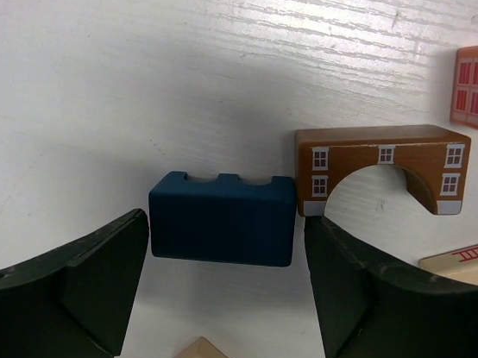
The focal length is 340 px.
Input: Would moving the blue block at [229, 220] leftward in the camera view bring it horizontally closer to the brown arch block at [431, 153]?
Output: No
Input: If a sheet were pulled sideways across the picture so it covered the brown arch block at [431, 153] before the blue block at [229, 220], which side would it come from, left or right?
Output: Right
Input: Reading the image line by line, starting at the top like a page of text, which of the brown arch block at [431, 153] or the blue block at [229, 220] comes later?
Output: The blue block
